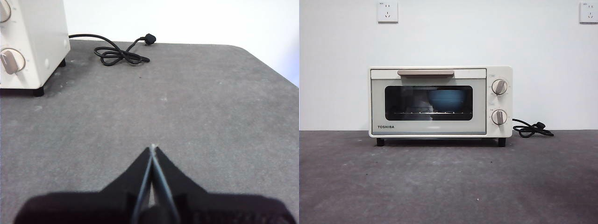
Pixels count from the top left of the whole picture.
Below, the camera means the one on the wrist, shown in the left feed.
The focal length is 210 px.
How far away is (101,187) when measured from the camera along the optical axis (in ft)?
0.80

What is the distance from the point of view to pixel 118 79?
0.48 m

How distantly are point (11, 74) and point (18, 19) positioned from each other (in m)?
0.08

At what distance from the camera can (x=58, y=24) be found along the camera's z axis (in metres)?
0.44

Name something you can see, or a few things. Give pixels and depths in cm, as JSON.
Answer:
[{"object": "oven", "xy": [30, 42], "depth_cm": 32.4}]

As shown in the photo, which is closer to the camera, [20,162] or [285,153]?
[20,162]

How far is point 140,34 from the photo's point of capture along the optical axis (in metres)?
0.72

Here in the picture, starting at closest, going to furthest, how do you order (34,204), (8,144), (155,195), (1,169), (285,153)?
1. (34,204)
2. (155,195)
3. (1,169)
4. (8,144)
5. (285,153)

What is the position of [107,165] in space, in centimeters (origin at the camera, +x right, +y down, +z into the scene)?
(-5.9, 7.0, 27.1)

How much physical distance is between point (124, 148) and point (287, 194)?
0.702 ft

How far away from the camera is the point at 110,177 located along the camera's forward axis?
0.26 metres

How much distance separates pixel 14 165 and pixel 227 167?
0.891 feet

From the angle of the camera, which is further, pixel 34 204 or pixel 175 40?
pixel 175 40

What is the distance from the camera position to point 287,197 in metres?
0.25

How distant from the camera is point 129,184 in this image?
8.3cm

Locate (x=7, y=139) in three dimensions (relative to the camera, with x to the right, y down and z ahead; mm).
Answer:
(-205, 40, 297)

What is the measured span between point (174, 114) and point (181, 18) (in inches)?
17.79

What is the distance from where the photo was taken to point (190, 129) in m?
0.35
